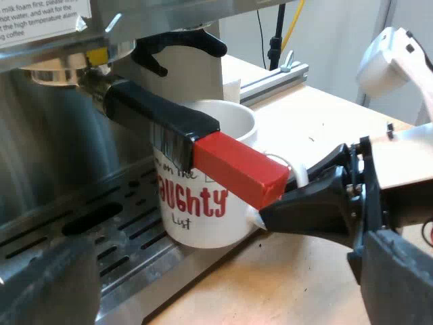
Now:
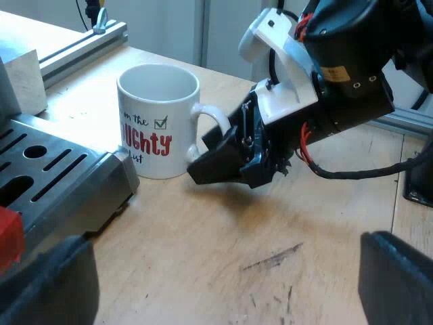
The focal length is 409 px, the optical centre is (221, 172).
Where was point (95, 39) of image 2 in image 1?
[281, 76]
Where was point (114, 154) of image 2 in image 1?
hidden
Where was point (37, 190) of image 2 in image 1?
hidden
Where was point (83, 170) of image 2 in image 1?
hidden
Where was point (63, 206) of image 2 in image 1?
hidden
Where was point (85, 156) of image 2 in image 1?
hidden
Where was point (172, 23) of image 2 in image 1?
[341, 70]
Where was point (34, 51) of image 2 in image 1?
[240, 80]
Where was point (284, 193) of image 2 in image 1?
out of view
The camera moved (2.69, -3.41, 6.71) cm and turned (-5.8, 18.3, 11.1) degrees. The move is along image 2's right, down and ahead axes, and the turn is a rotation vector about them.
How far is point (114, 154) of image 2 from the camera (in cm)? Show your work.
In image 1: hidden, so can't triangulate
Depth: about 36.8 cm
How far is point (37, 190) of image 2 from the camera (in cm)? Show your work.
In image 1: hidden, so can't triangulate
Depth: about 32.2 cm
